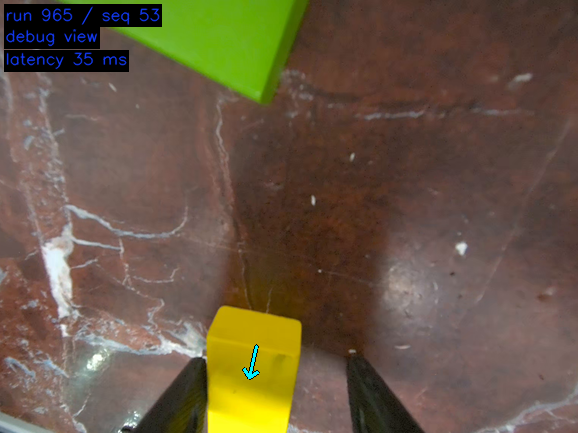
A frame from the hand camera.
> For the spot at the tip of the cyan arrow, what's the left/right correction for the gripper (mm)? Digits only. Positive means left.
+9
